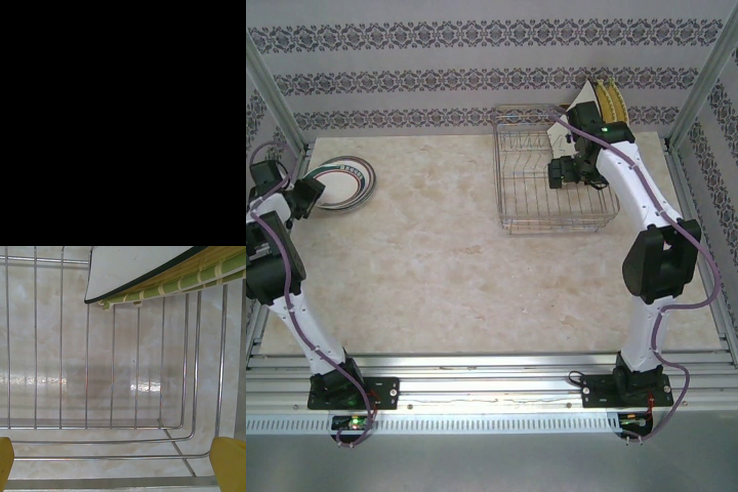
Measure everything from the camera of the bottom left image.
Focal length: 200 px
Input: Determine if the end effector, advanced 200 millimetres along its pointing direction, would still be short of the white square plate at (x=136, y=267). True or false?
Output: False
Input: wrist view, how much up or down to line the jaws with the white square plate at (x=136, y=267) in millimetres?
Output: up: 77
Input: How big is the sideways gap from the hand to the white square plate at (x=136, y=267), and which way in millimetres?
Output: right: 20
